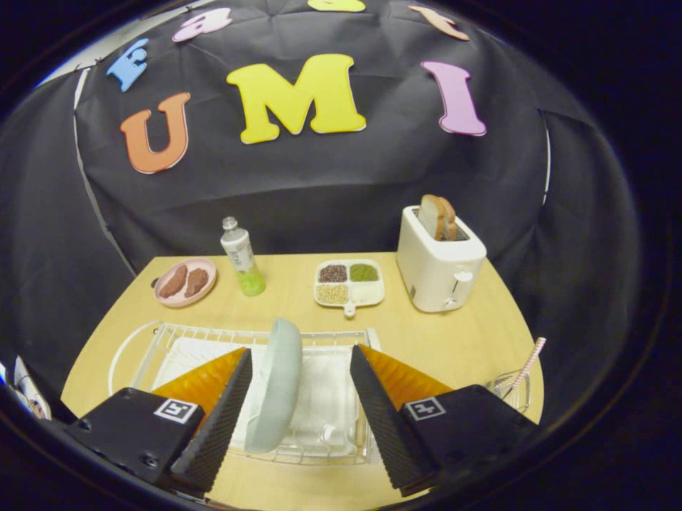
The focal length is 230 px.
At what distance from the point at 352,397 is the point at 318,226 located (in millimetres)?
572

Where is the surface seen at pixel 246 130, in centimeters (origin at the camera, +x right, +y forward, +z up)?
(-25.1, 52.2, 42.0)

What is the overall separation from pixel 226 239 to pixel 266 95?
1.601 feet

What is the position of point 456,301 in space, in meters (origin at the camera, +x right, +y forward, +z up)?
(0.261, 0.452, -0.114)

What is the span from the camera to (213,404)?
0.229 ft

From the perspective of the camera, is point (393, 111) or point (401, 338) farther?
point (393, 111)

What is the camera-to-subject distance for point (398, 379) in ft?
0.328

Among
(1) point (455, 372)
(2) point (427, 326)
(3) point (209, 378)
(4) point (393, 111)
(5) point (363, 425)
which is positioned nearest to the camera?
(3) point (209, 378)

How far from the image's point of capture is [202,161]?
1.817 ft

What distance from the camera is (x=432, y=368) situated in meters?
0.360

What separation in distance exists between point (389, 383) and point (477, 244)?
1.360ft

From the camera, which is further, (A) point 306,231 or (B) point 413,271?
(A) point 306,231

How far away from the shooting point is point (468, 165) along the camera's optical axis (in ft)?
2.016

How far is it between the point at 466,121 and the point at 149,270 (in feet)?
4.035

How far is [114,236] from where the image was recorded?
0.623m

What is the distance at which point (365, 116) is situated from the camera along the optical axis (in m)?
0.530

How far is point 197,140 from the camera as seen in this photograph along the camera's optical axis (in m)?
0.510
